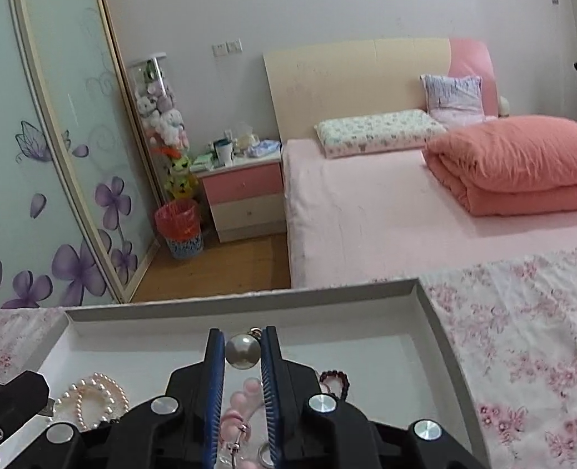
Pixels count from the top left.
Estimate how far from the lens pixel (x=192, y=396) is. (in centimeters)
7.6

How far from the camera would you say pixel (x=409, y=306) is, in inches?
9.9

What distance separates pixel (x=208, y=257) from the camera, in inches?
74.0

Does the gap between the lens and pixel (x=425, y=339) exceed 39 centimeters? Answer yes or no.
no

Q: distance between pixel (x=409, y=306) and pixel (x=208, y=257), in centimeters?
171.6

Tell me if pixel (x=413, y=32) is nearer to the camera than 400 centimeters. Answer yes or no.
yes

